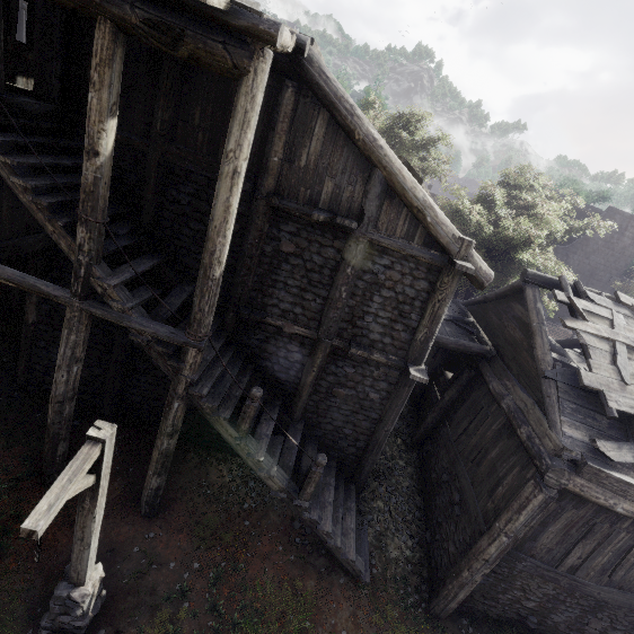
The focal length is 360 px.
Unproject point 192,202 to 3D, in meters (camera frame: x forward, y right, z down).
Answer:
(8.41, -2.89, -2.70)

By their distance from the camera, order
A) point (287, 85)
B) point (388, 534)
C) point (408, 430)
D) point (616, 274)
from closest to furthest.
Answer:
point (287, 85) < point (388, 534) < point (408, 430) < point (616, 274)

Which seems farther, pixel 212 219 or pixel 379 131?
pixel 379 131

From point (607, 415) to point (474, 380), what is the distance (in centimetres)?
425

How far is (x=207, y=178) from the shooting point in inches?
322

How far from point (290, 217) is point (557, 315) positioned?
30188 millimetres

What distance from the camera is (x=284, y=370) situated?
993 cm

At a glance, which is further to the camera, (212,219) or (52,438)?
(52,438)

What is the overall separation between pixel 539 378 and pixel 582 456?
195cm

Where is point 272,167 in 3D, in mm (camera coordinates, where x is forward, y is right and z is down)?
(7851, -971, -3325)

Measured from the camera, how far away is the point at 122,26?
5.29m

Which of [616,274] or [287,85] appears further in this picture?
[616,274]

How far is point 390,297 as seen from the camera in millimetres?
8885

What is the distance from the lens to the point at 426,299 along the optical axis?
8.86m

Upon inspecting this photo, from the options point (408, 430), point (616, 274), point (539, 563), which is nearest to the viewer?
point (539, 563)

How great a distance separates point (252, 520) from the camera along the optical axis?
9986 mm

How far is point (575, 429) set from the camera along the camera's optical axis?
8288 millimetres

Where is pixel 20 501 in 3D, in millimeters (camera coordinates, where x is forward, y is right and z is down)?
(8556, -6616, 4095)

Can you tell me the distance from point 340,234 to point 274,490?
6163 millimetres

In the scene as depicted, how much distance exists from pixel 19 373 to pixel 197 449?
540cm

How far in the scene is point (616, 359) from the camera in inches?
350

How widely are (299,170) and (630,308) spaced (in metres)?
10.5

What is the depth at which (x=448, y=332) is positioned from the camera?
42.4 ft
